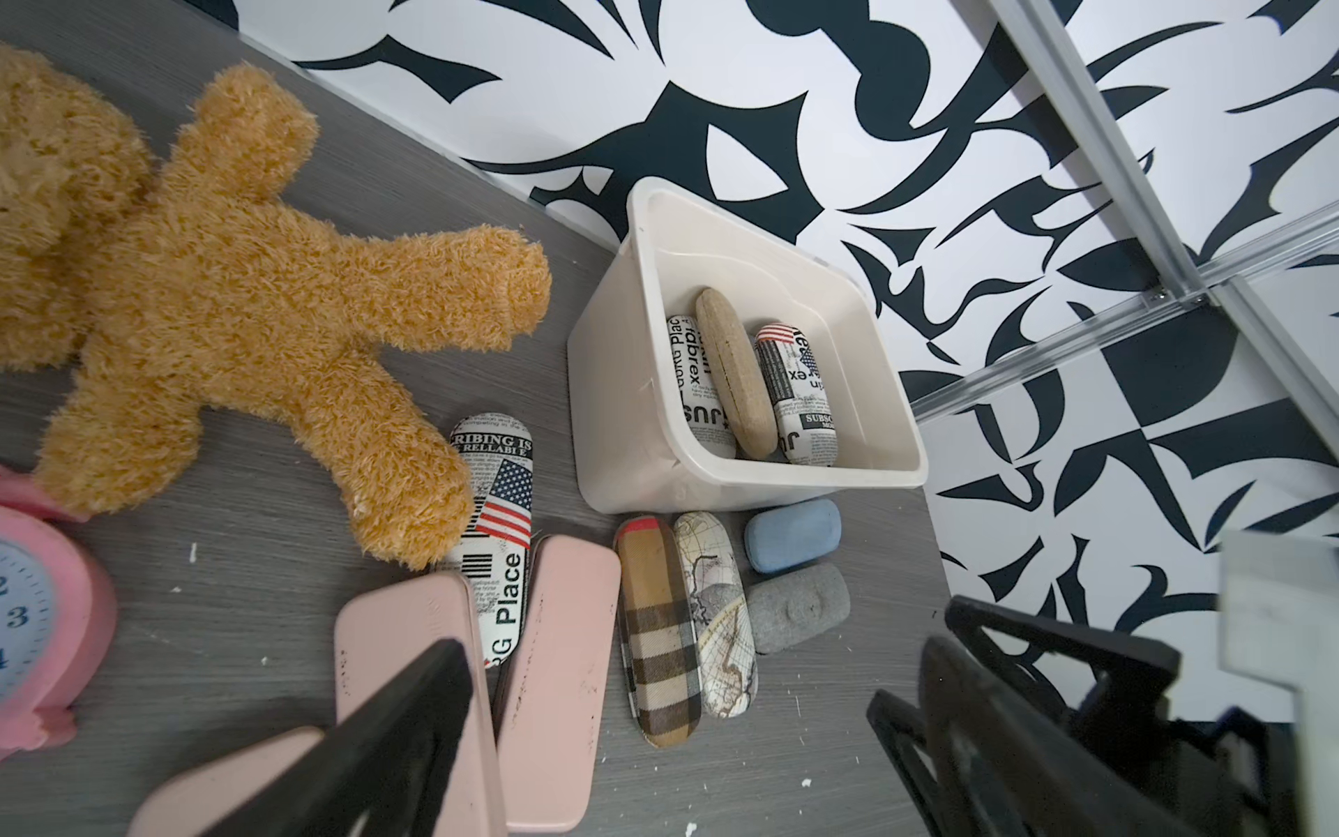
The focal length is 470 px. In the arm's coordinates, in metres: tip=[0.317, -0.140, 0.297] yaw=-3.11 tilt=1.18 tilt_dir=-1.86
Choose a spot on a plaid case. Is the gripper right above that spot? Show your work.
Plaid case: pixel (657, 640)
Spot straight below the gripper: (397, 718)
Gap right in the picture ≈ 0.159 m
Gap up in the picture ≈ 0.050 m
Picture right, in the arm's axes = (cos(yaw), sin(yaw)) = (cos(-3.11), sin(-3.11)) = (-1.000, -0.032)
Picture up, in the arm's axes = (-sin(yaw), cos(yaw)) = (0.032, -1.000)
Move = gap right × picture right + gap up × picture up = 0.159 × (-1.000, -0.032) + 0.050 × (0.032, -1.000) = (-0.157, -0.055) m
New position = tip + move = (0.317, -0.140) + (-0.157, -0.055) = (0.160, -0.195) m
Length of the move = √((-0.157)² + (-0.055)²) = 0.166 m
Lined up (within 0.02 m)? 0.166 ≥ 0.02, so no
